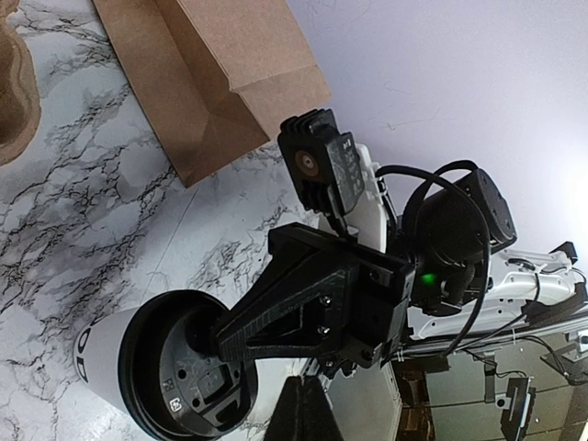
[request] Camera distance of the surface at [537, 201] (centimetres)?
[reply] 53.5
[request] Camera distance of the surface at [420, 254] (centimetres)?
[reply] 22.2
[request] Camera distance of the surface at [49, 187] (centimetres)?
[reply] 18.4
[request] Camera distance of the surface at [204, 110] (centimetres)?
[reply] 28.7
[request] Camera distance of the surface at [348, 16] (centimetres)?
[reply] 54.6
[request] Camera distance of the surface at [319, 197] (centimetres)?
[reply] 16.3
